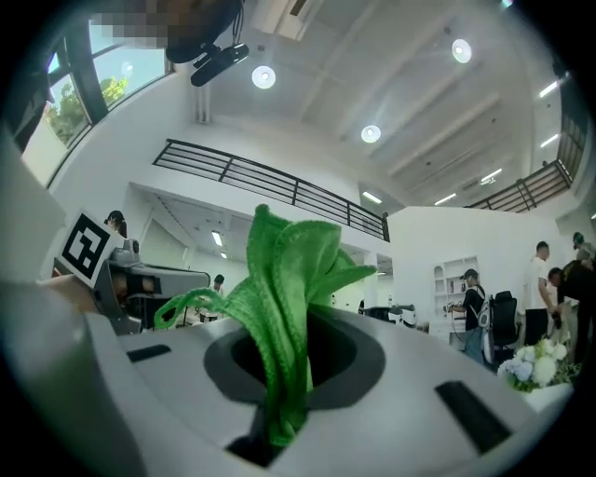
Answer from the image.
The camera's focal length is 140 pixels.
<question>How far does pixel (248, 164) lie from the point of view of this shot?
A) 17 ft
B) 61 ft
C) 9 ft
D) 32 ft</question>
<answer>C) 9 ft</answer>
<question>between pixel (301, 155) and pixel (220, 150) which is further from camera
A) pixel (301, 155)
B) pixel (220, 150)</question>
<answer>A) pixel (301, 155)</answer>
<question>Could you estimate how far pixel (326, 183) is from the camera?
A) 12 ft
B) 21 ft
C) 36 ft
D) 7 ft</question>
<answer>A) 12 ft</answer>
